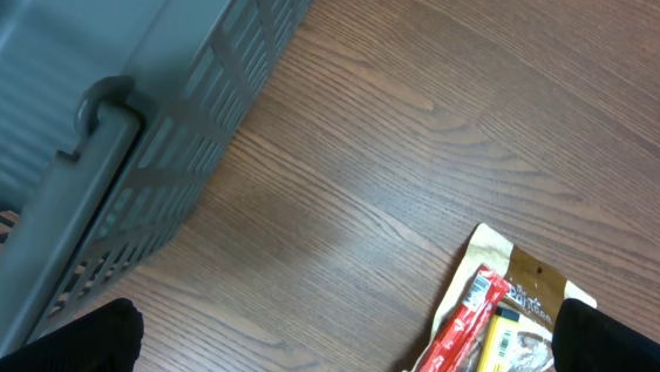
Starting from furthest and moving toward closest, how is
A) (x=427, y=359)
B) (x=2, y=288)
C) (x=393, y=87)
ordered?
(x=393, y=87) → (x=427, y=359) → (x=2, y=288)

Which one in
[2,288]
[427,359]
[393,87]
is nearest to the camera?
[2,288]

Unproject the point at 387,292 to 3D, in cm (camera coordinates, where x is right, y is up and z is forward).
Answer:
(5.9, -10.9, 38.7)

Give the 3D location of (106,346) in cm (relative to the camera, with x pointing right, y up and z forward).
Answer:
(-4.8, -3.5, 8.3)

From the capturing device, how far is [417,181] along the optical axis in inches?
15.39

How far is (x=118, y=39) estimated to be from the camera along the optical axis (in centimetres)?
37.5

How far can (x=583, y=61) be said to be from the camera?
1.323 feet

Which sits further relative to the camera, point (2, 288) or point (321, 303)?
point (321, 303)

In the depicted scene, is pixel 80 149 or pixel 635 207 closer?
pixel 80 149

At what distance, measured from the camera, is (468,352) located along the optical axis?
0.361 meters

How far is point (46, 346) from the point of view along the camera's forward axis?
71 mm

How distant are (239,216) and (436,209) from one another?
200 millimetres

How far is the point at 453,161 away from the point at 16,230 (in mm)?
355

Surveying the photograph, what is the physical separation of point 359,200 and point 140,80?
0.270 metres

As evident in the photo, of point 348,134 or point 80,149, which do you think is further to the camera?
point 348,134

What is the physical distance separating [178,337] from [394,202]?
25.4cm

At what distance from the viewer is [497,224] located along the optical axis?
39.4 centimetres

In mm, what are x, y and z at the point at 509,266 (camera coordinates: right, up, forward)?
(182, -82, 378)

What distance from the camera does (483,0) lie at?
15.73 inches

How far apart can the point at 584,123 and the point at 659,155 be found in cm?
9.4

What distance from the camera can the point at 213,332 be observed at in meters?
0.379

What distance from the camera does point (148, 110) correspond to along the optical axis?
143mm

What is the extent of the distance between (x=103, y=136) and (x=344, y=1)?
32.8 centimetres
